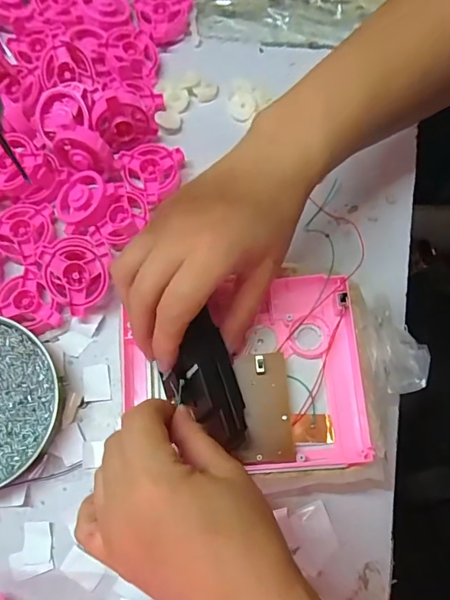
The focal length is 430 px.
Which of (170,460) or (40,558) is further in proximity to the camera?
(40,558)

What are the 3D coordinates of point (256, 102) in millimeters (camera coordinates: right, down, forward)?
(27, -166, 439)

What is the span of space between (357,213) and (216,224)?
7.69 inches

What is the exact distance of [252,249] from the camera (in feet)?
0.833

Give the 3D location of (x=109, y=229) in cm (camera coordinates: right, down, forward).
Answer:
(-9.6, -5.1, 37.8)

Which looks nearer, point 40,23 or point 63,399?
point 63,399

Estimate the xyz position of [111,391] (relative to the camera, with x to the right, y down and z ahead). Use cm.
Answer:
(-8.9, 7.5, 32.9)

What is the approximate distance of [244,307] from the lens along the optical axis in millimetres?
279

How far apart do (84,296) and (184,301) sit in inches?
5.21

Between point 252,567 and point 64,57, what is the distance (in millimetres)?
443

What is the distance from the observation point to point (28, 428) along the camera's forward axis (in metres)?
0.308

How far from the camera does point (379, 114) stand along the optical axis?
304 millimetres

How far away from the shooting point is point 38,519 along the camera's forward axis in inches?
11.26

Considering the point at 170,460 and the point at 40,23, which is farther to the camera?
the point at 40,23

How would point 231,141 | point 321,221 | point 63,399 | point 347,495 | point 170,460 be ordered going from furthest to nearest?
point 231,141
point 321,221
point 63,399
point 347,495
point 170,460

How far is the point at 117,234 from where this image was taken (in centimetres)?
37.6

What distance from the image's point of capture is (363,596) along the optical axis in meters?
0.262

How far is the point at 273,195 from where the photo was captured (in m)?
0.258

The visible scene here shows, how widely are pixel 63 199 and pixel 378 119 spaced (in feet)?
0.829

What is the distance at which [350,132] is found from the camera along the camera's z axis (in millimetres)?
294

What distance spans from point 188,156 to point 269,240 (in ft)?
0.650

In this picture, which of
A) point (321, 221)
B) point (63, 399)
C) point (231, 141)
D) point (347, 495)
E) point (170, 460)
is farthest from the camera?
point (231, 141)

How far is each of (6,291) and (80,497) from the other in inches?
6.86
